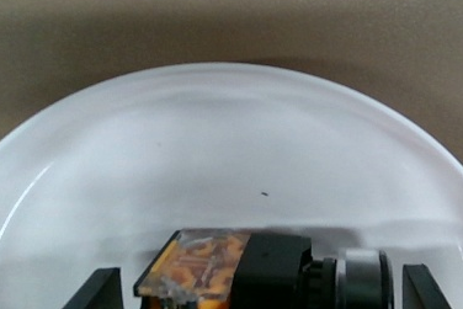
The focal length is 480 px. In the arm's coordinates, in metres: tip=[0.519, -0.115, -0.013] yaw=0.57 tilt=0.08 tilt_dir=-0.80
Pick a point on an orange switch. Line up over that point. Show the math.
Orange switch: at (255, 302)
Spot straight below the gripper: (261, 275)
Offset right in the picture: about 0.001 m
Offset up in the picture: about 0.017 m (measured parallel to the ground, though from here the point appears below the landing spot)
Picture right, in the arm's axes = (cos(yaw), sin(yaw)) = (cos(0.57), sin(0.57)) = (0.842, 0.540)
Picture up, in the arm's axes = (-sin(yaw), cos(yaw)) = (-0.540, 0.842)
Move = offset right * picture right + offset up * picture up = 0.001 * (0.842, 0.540) + 0.017 * (-0.540, 0.842) = (-0.008, 0.015) m
New position = tip + move = (0.519, -0.115) + (-0.008, 0.015) = (0.511, -0.100) m
Distance to move = sqrt((-0.008)^2 + 0.015^2) = 0.017 m
Lined up before the move (within 0.02 m)? 0.017 < 0.02, so yes
